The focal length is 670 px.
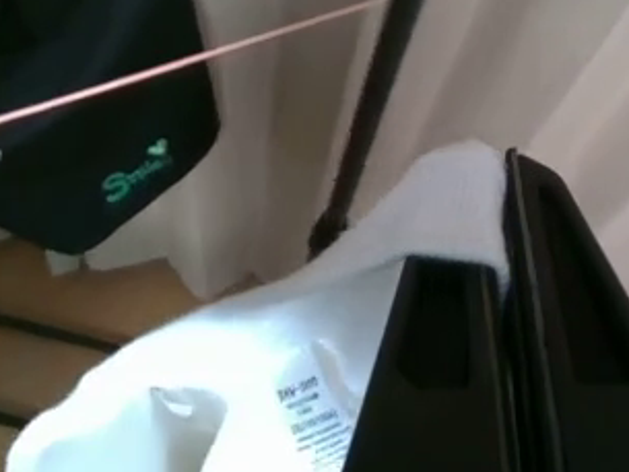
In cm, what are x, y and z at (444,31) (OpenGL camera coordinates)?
(14.8, 23.2, -74.1)

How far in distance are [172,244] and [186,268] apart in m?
0.059

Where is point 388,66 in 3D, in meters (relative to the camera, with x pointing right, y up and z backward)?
(0.047, 0.104, -0.409)

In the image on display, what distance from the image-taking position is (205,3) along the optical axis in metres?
0.757

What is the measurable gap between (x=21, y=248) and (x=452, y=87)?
98.6 centimetres

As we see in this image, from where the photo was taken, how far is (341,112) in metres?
0.830

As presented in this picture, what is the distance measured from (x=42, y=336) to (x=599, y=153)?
3.523 ft

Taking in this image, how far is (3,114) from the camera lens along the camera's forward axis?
2.014 feet

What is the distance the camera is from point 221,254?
4.249ft

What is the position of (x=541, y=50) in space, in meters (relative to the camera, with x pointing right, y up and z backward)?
(0.240, 0.198, -0.675)

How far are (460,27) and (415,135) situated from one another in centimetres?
22.1

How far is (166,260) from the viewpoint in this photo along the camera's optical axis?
1.474m

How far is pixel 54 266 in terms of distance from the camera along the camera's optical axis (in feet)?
4.645

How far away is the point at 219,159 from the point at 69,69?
0.406 meters

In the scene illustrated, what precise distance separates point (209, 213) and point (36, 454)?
0.907 m

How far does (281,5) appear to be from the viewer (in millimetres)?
792

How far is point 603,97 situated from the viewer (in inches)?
27.57

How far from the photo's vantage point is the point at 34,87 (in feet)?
2.070
